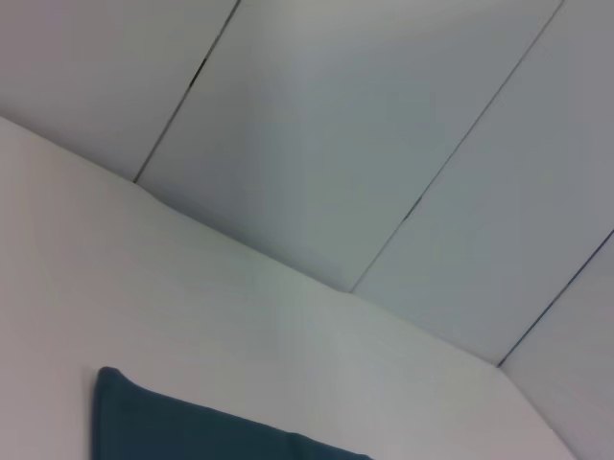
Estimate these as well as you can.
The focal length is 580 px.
Need to know the nearer one: pixel (499, 264) or the shirt at (193, 432). shirt at (193, 432)
Give me the depth of the panelled wall at (384, 144). [mm] 869
Please compute the straight-line distance between the panelled wall at (384, 144) and the shirt at (193, 432). [mm] 555
Which one is less deep in the scene, pixel (25, 290) or pixel (531, 130)? pixel (25, 290)
Along the viewing direction, how far away is pixel (572, 398)? [mm] 979
Which is closest to the camera between pixel (580, 43) and pixel (118, 334)? pixel (118, 334)
What's the range from the camera to pixel (471, 56)? [mm] 842
